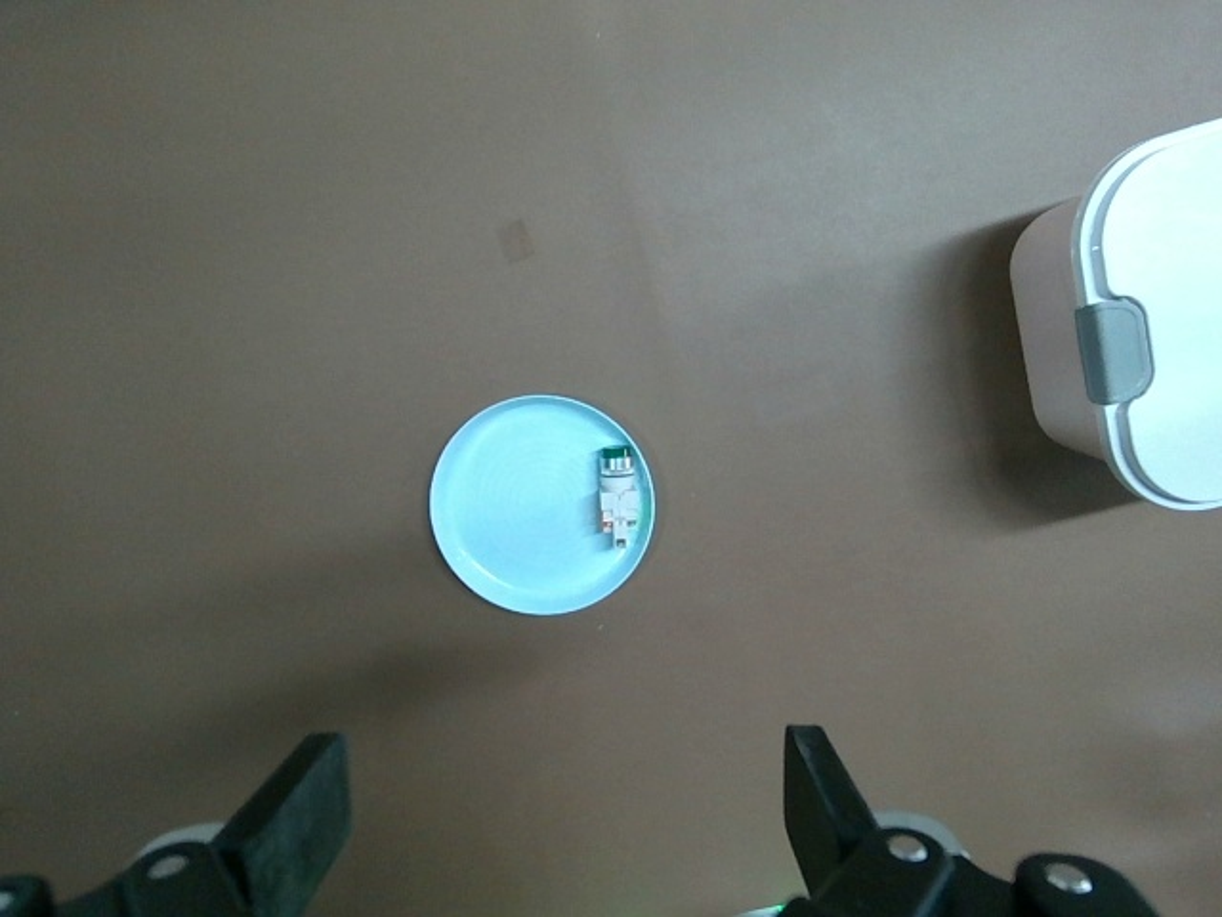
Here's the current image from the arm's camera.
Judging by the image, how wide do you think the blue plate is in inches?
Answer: 7.3 inches
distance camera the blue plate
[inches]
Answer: 24.4 inches
